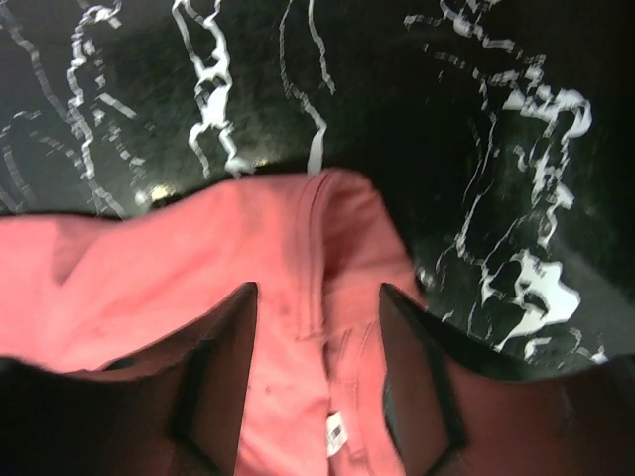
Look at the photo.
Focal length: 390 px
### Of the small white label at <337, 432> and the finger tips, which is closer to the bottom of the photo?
The small white label at <337, 432>

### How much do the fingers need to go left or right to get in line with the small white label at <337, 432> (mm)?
Right by 11 mm

